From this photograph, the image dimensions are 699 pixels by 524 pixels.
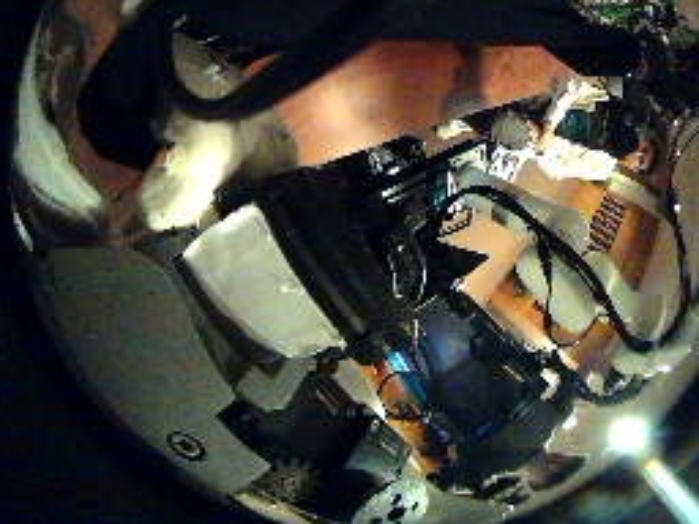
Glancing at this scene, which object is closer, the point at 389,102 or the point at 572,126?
the point at 389,102

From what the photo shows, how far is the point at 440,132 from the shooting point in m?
0.96

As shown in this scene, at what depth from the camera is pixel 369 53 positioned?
6.29 inches

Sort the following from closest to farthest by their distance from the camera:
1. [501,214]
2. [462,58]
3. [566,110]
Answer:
1. [462,58]
2. [501,214]
3. [566,110]

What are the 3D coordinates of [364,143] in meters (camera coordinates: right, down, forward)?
(0.017, -0.160, 0.253)

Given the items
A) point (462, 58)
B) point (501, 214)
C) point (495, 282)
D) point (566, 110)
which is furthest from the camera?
point (495, 282)

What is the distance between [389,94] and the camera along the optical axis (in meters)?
0.21

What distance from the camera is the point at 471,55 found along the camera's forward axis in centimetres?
17.7

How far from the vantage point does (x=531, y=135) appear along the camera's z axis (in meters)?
0.57

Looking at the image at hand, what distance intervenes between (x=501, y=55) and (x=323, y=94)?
364 millimetres

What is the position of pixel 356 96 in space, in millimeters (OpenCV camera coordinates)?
(2, -200, 201)

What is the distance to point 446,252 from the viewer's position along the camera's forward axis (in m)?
0.52

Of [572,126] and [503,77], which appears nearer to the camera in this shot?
[503,77]

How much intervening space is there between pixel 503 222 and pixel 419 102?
30.7cm

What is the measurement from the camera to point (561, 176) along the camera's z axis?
70.5 centimetres

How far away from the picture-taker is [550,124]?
1.652 ft

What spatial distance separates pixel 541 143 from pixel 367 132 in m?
0.96

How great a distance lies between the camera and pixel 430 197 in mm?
446

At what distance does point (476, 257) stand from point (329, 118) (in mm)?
426

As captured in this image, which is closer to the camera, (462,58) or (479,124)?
(462,58)

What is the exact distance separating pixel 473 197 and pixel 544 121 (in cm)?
74.5

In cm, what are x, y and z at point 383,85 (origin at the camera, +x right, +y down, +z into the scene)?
(3.9, -22.1, 19.6)

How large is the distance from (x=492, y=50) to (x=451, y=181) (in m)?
0.31
